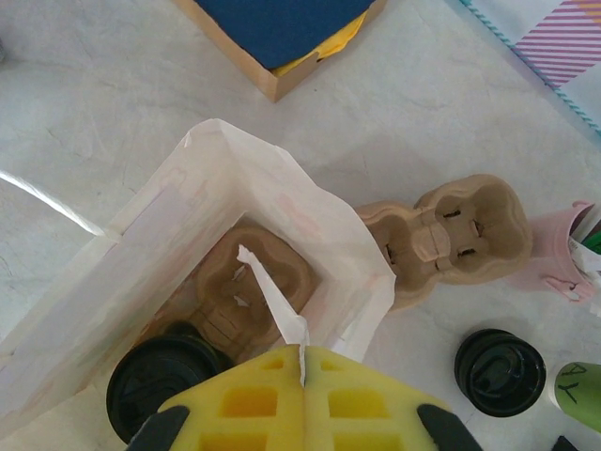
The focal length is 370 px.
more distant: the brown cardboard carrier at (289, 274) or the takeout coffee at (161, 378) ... The brown cardboard carrier.
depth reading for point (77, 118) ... 0.42 metres.
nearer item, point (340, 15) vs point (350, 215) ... Point (350, 215).
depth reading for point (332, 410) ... 0.07 metres.
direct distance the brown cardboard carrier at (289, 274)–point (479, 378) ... 0.25 metres.
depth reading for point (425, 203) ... 0.38 metres.
